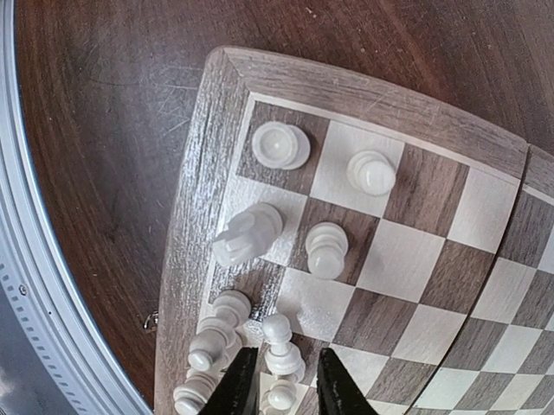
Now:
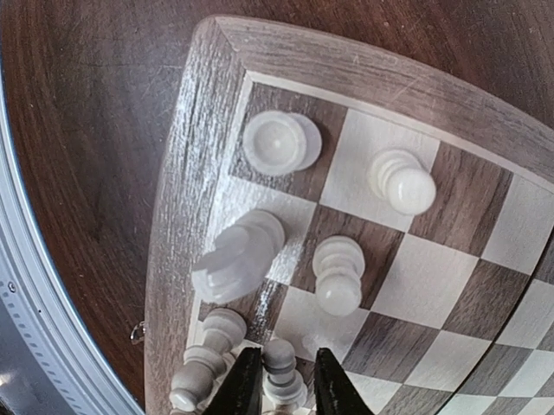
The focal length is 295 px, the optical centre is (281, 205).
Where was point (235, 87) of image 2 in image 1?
[241, 105]
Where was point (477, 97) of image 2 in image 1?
[434, 106]
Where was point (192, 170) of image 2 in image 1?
[205, 172]
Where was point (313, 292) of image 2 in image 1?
[307, 271]
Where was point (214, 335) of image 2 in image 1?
[224, 311]
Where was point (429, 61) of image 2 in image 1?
[399, 79]
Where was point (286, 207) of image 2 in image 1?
[282, 200]
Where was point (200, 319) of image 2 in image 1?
[210, 302]
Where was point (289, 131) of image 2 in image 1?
[285, 136]
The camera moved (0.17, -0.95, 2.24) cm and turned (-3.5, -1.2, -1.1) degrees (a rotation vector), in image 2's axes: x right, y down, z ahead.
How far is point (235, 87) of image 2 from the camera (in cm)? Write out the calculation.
Match in image 1: (241, 105)
Lens distortion: too large to triangulate
Estimated depth ≈ 8.6 cm
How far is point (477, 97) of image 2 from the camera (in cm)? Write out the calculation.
Match in image 1: (434, 106)
Lens distortion: too large to triangulate
Estimated depth ≈ 7.2 cm
